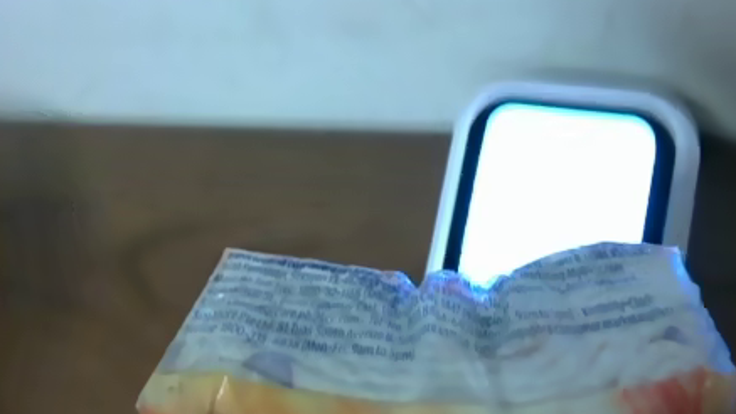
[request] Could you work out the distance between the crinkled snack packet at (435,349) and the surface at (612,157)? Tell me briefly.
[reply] About 136 mm, straight-line.
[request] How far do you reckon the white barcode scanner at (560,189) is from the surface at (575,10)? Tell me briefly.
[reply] My estimate is 65 mm.
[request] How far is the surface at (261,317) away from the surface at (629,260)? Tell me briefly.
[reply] The distance is about 49 mm.
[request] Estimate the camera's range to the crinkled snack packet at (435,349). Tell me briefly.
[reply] Around 67 mm.
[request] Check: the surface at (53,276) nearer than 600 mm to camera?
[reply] yes
